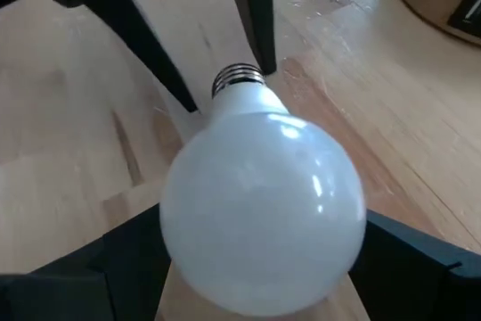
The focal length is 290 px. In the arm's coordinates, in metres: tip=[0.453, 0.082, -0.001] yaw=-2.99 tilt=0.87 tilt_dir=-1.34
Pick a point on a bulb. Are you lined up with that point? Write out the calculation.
Bulb: at (264, 209)
Spot straight below the gripper: (256, 209)
Offset right in the picture ≈ 0.002 m
Offset up in the picture ≈ -0.015 m
Picture right, in the arm's axes = (cos(yaw), sin(yaw)) = (cos(-2.99), sin(-2.99)) = (-0.989, -0.151)
Picture up, in the arm's axes = (-sin(yaw), cos(yaw)) = (0.151, -0.989)
Move = offset right * picture right + offset up * picture up = 0.002 * (-0.989, -0.151) + (-0.015) * (0.151, -0.989) = (-0.004, 0.015) m
New position = tip + move = (0.453, 0.082) + (-0.004, 0.015) = (0.449, 0.097) m
Length of the move = sqrt((-0.004)^2 + 0.015^2) = 0.016 m
Lined up (within 0.02 m)? 0.016 < 0.02, so yes
